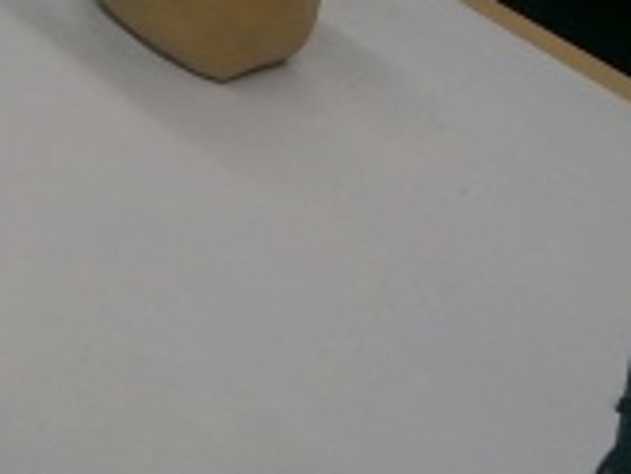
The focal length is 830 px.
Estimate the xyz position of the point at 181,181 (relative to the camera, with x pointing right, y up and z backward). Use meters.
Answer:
(-0.039, 0.016, -0.241)

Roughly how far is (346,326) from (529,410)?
0.167 ft

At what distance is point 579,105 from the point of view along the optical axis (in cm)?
39.4

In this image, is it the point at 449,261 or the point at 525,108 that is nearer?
the point at 449,261

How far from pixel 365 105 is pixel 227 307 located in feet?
0.45

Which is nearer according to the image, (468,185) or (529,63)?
(468,185)

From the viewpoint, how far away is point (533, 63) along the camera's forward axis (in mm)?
417

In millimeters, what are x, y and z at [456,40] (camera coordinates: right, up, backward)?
(64, 91, -407)

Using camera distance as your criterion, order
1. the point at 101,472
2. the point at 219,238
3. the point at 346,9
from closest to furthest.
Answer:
the point at 101,472 < the point at 219,238 < the point at 346,9

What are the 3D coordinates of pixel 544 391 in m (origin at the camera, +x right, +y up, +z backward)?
(0.060, -0.041, -0.228)

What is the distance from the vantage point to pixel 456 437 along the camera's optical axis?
20.2cm

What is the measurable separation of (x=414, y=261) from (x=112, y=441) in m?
0.12

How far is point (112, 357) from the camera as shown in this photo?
0.594 ft

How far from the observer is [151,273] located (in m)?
0.21

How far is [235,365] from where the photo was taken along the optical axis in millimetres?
193

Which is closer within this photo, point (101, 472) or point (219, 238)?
point (101, 472)

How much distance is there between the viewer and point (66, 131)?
0.24 meters

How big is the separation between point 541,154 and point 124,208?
0.18 meters

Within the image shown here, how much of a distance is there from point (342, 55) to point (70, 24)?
11.3 centimetres

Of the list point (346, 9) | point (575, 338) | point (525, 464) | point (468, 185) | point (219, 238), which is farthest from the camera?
point (346, 9)

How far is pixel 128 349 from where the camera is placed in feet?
0.60

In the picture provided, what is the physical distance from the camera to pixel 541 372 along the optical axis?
233 millimetres
